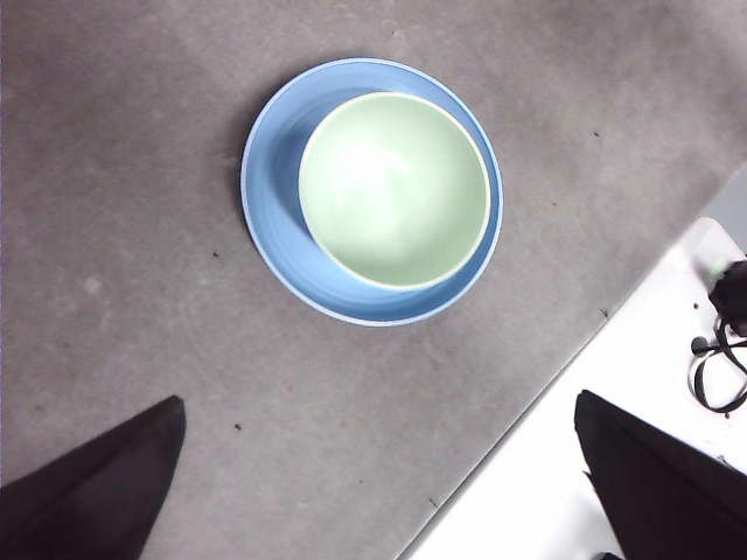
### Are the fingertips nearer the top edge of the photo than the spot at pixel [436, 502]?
yes

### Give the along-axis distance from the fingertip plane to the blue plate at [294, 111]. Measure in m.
0.307

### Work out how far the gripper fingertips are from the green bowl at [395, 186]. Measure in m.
0.311

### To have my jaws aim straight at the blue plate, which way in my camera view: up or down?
up

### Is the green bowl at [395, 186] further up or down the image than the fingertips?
up

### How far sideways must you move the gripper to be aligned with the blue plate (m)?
left: 0.066

